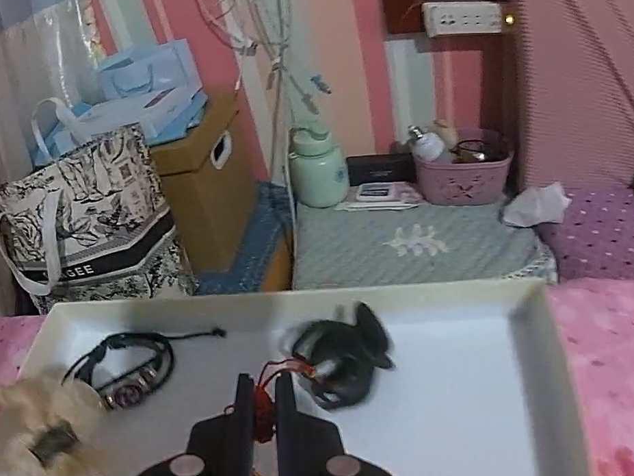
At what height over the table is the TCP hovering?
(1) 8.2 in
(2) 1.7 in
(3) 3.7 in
3
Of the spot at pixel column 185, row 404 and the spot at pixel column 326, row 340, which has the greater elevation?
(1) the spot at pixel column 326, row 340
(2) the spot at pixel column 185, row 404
1
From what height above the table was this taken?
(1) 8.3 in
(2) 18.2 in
1
